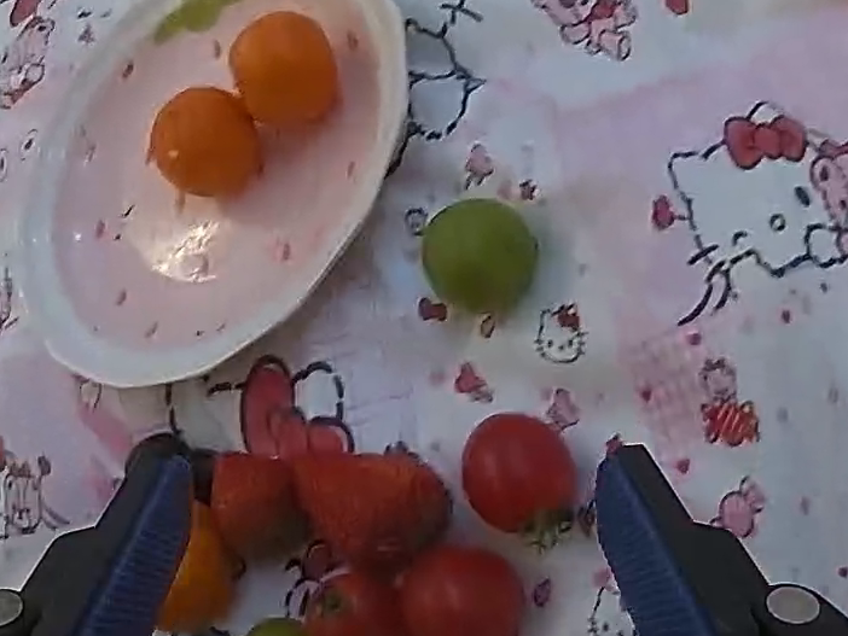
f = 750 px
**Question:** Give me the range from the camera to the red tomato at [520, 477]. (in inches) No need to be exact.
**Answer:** 7in

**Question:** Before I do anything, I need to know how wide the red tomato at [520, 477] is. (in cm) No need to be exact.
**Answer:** 3cm

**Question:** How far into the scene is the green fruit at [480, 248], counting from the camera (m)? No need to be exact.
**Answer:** 0.21m

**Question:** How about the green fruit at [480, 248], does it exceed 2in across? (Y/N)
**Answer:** N

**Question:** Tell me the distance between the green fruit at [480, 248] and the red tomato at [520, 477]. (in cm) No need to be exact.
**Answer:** 7cm

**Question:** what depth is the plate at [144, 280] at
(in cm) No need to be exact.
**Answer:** 30cm

